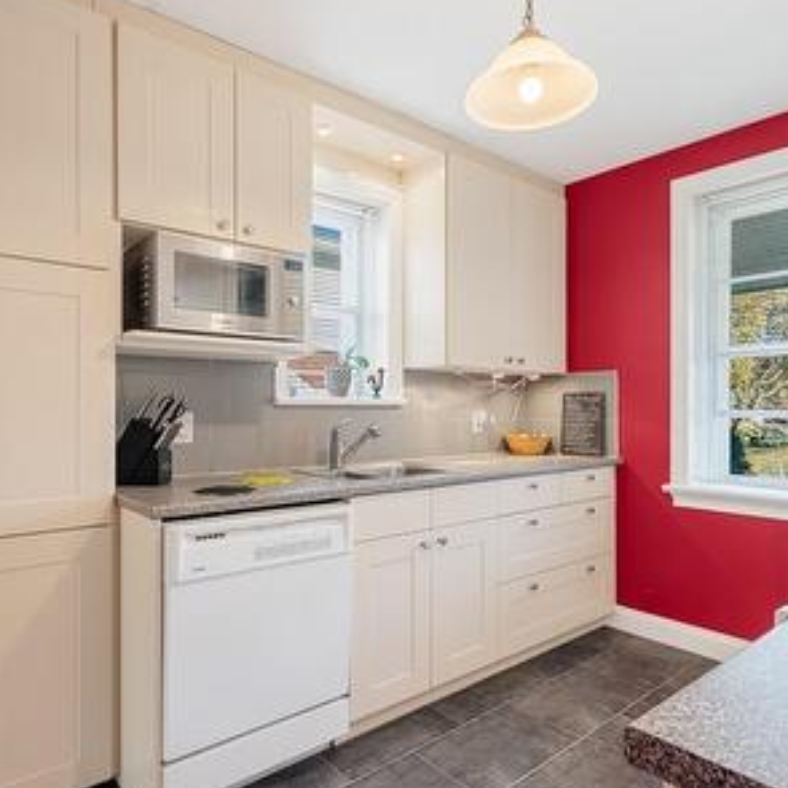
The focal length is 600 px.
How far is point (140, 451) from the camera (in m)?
2.07
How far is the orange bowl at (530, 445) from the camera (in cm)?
350.5
